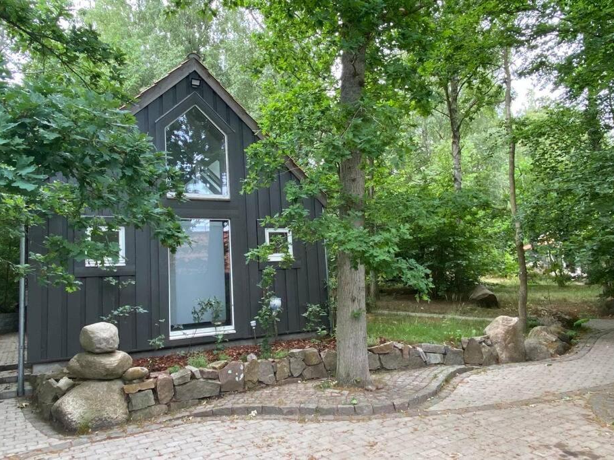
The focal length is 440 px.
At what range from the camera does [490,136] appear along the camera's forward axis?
1197 cm

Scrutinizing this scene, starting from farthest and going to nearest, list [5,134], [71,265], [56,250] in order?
[71,265]
[56,250]
[5,134]

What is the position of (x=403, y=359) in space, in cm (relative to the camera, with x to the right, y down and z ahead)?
(177, 239, 808)

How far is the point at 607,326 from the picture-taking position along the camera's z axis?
42.2ft

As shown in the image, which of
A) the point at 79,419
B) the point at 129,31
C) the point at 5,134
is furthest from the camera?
the point at 129,31

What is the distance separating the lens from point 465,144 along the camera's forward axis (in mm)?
22635

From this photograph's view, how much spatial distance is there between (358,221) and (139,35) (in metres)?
18.0

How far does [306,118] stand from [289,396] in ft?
13.5

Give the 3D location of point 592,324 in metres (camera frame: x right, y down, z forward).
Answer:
(8.56, 2.83, 13.27)

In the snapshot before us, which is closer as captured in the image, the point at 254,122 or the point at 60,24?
the point at 60,24

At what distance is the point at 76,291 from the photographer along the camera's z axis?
7.58 meters

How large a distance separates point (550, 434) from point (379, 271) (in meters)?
2.66

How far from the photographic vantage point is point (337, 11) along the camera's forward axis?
6.20 meters

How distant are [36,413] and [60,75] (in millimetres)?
4864

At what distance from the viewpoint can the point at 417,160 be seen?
18908 millimetres

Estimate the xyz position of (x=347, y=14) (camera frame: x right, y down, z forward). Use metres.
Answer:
(0.56, -2.99, 6.08)

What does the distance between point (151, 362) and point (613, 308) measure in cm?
1529

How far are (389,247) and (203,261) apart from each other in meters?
4.69

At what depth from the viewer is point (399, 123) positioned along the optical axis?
6166mm

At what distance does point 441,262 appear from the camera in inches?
585

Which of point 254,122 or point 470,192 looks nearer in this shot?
point 470,192

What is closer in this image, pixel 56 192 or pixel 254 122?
pixel 56 192

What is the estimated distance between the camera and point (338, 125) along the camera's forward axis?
6.30 meters
